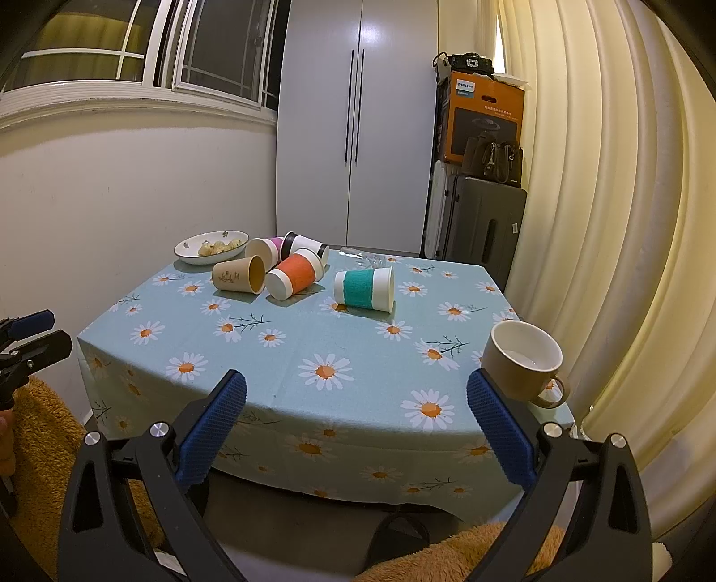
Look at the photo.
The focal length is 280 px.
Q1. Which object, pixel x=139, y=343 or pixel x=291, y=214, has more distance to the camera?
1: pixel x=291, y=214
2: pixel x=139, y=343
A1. 1

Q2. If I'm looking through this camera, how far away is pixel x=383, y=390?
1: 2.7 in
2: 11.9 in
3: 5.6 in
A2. 2

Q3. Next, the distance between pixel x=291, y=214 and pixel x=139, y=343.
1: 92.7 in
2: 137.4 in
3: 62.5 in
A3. 3

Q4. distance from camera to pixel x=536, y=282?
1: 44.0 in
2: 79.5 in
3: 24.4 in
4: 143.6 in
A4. 1

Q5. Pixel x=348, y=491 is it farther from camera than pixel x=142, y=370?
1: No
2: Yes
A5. 2

